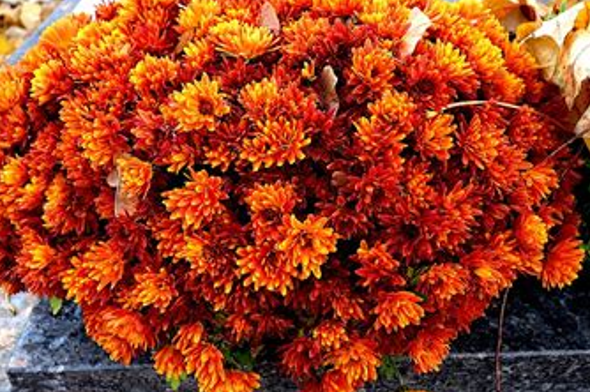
Input: Guess how far the bouquet of orange chrysanthemums seen at 276,177 is from the lens.
Output: Roughly 32.3in
Input: I'd like the distance from the camera to the dried brown leaf seen at 414,32.
Output: Roughly 34.8in
Input: What is the distance between the camera and the point at 2,239?
Output: Roughly 35.9in
Input: Q: distance between the bouquet of orange chrysanthemums seen at 276,177 and the dried brown leaf seen at 414,32?
Output: Roughly 6.3in
